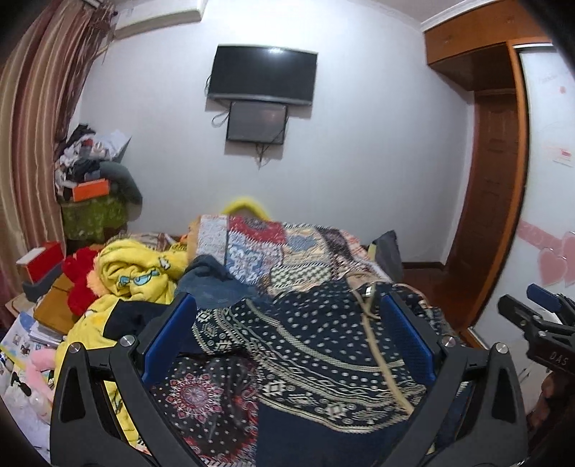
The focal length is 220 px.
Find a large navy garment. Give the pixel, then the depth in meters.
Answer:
[316, 345], 0.389 meters

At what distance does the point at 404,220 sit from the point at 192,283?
70.98 inches

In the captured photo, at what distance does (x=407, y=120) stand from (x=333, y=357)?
1.84 meters

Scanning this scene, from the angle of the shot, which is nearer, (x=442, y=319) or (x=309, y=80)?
(x=442, y=319)

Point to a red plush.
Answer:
(81, 280)

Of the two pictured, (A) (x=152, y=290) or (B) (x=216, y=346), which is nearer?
(B) (x=216, y=346)

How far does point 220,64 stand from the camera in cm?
113.4

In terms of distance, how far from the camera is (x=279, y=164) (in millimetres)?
1503

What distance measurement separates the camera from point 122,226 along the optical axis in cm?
138.9

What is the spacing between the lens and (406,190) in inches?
66.20

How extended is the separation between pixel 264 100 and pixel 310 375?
1.48 m

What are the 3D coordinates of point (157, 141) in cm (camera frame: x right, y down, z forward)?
(-95.7, -65.5, 131.6)

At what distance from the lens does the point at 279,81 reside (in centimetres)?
123.4

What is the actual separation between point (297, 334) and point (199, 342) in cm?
19.9

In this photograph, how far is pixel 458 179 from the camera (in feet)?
5.62

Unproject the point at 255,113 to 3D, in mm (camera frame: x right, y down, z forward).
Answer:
(-218, -768, 1288)

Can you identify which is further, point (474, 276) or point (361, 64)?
point (474, 276)

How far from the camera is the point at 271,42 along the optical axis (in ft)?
3.81

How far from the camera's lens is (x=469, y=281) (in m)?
1.53
